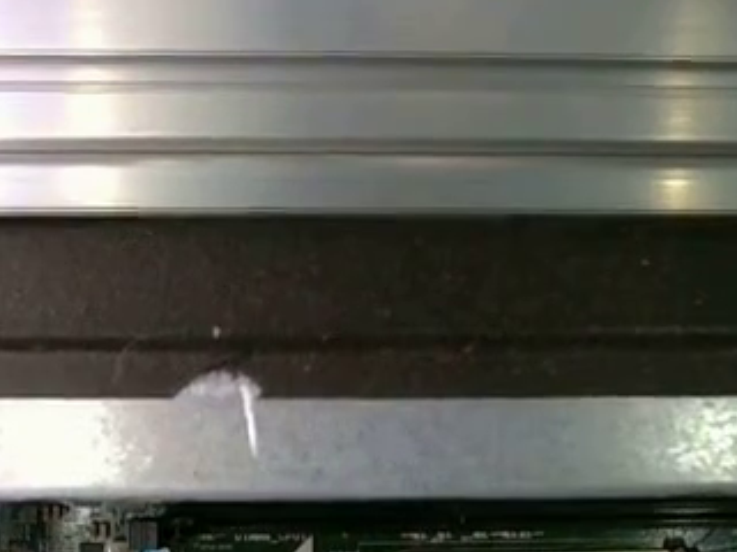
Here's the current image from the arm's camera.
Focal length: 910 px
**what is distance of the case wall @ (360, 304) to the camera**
2.3 inches.

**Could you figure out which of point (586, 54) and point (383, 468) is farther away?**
Point (586, 54).

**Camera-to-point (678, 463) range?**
2.4 inches.

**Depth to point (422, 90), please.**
9.2 inches.

